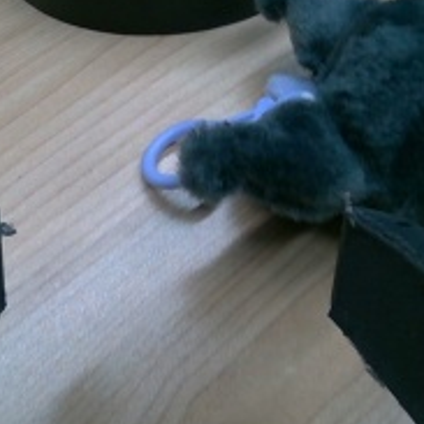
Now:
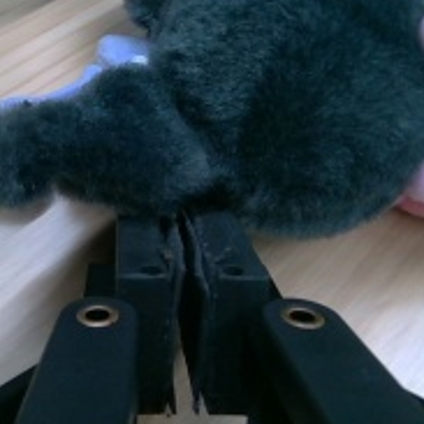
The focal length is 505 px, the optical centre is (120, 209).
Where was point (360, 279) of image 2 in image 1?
out of view
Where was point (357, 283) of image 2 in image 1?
out of view
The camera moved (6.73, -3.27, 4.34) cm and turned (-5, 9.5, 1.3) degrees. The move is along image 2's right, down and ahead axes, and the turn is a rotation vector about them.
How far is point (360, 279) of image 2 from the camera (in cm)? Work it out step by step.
In image 1: out of view, so can't triangulate
Estimated depth ≈ 11.7 cm
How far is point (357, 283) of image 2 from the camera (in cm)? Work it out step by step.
In image 1: out of view, so can't triangulate
Estimated depth ≈ 11.7 cm
